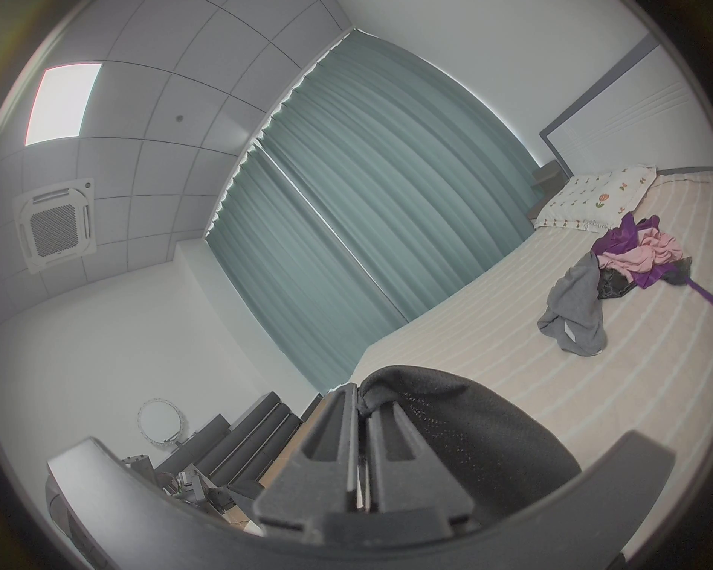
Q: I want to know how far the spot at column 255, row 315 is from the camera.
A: 8.1 feet
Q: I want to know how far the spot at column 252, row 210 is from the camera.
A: 6.6 feet
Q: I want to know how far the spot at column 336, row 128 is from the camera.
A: 4.8 feet
